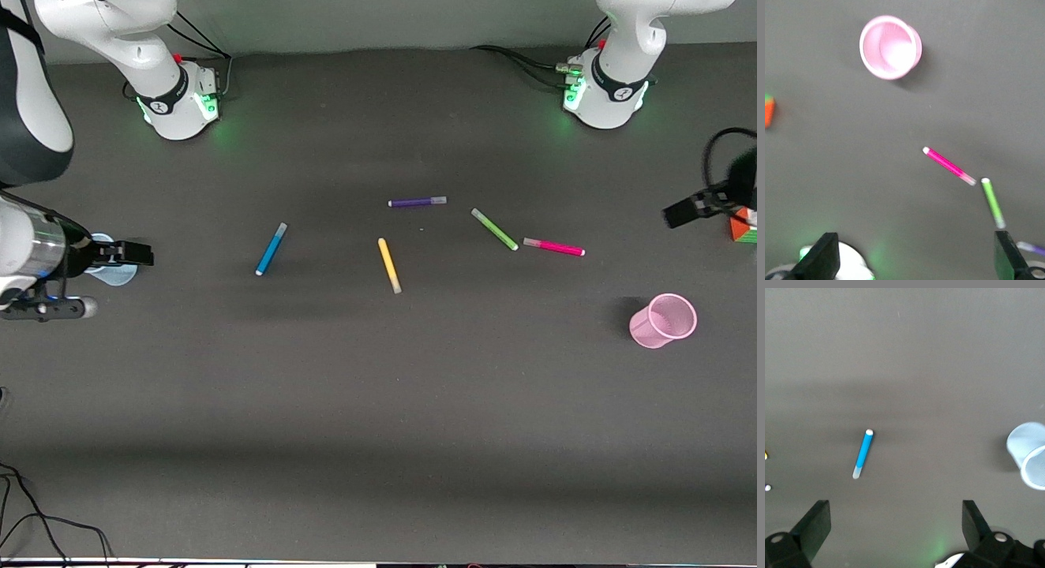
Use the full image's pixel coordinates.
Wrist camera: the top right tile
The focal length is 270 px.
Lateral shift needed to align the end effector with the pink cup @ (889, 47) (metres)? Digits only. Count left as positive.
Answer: 0.076
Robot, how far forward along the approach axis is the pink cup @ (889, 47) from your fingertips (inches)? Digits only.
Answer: 14.2
